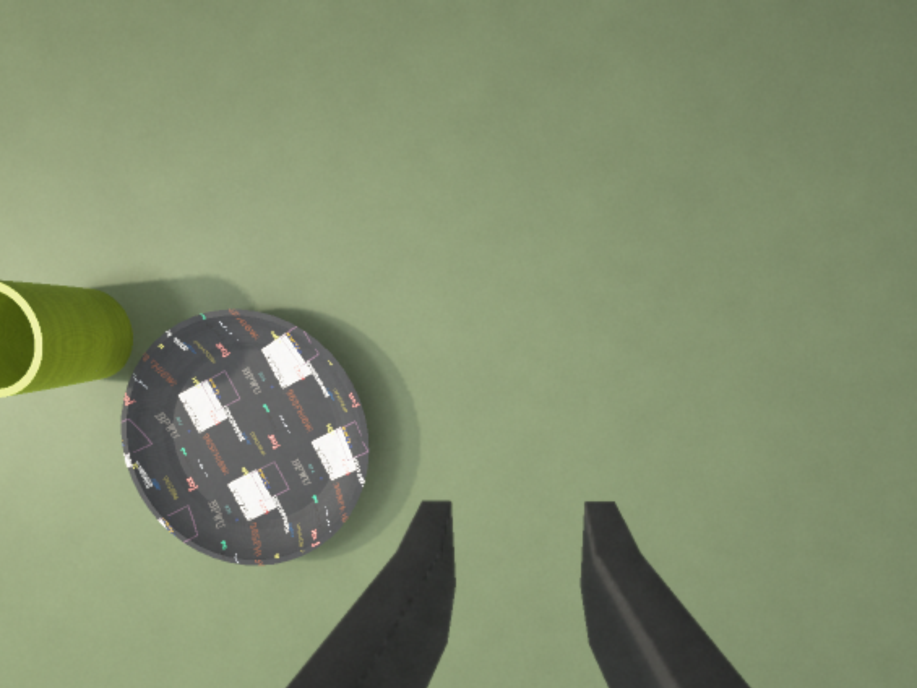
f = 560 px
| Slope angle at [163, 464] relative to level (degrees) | 29° |
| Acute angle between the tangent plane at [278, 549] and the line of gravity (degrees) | 53° |
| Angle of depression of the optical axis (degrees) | 79° |
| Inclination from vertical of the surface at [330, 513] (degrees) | 56° |
